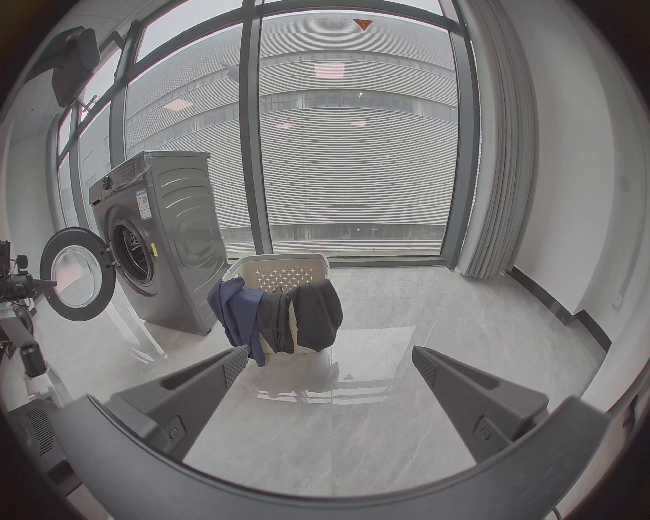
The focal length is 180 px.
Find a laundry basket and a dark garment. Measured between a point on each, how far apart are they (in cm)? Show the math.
Laundry basket: pixel (292, 269), depth ≈ 77.0 cm
Dark garment: pixel (317, 304), depth ≈ 51.4 cm
Offset in the image plane ≈ 15.0 cm
Depth offset = 77.0 - 51.4 = 25.6 cm
Total distance = √(offset in the image plane² + depth offset²) = √(15.0² + 25.6²) = 29.7 cm
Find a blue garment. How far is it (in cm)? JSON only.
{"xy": [233, 302], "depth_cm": 49.2}
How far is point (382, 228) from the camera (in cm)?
131.0
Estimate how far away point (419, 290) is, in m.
1.062
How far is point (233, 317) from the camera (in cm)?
50.5
